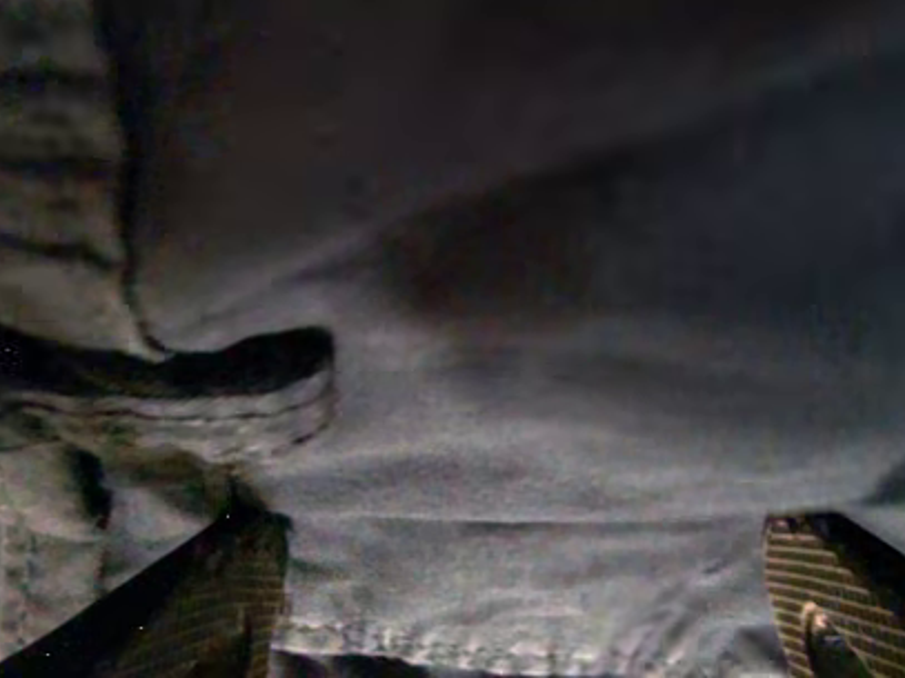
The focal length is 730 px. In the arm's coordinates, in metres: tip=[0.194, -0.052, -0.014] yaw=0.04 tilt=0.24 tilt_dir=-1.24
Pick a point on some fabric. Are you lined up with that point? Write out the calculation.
Fabric: at (521, 432)
Spot straight below the gripper: (514, 519)
Error right in the image ≈ 0.001 m
Error up in the image ≈ 0.020 m
Image right, in the arm's axes = (cos(yaw), sin(yaw)) = (cos(0.04), sin(0.04)) = (0.999, 0.040)
Image up, in the arm's axes = (-sin(yaw), cos(yaw)) = (-0.040, 0.999)
Move = error right * image right + error up * image up = 0.001 * (0.999, 0.040) + 0.020 * (-0.040, 0.999) = (0.000, 0.020) m
Goal = tip + move = (0.194, -0.052) + (0.000, 0.020) = (0.194, -0.032) m
Length of the move = sqrt(0.000^2 + 0.020^2) = 0.02000 m
Lined up (within 0.02 m)? 0.02000 >= 0.02, so no
